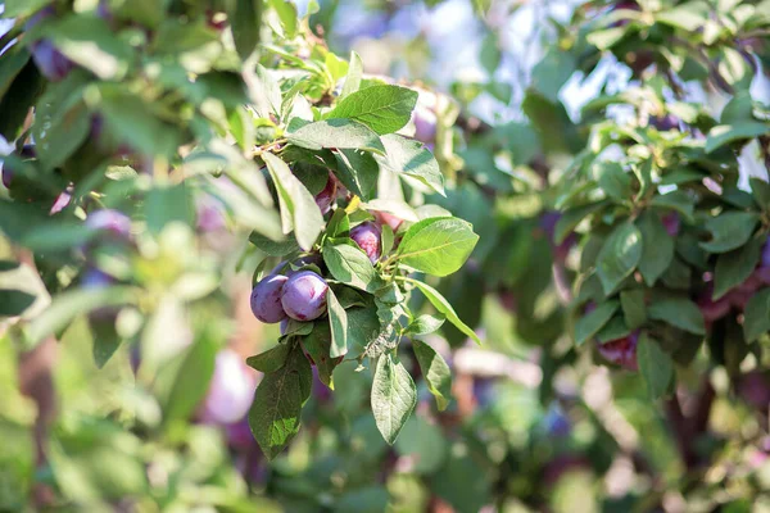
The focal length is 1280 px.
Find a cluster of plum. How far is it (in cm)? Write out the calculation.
Pixel: (306, 282)
Edge pixels: (254, 316), (381, 230)
Apparent span = √((381 - 254)² + (316 - 230)²) = 153 px
Physical span ≈ 10.2 cm
Depth = focal length × physical span / apparent span = 1280 × 10.2 / 153 = 85.3 cm
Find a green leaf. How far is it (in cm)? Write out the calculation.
Pixel: (280, 404)
Edge pixels: (265, 455), (300, 349)
Apparent span = √((300 - 265)² + (455 - 349)²) = 112 px
Physical span ≈ 7.7 cm
Depth = focal length × physical span / apparent span = 1280 × 7.7 / 112 = 88.0 cm
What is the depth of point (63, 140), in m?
0.704
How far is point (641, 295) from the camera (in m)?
1.047
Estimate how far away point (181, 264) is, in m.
0.673
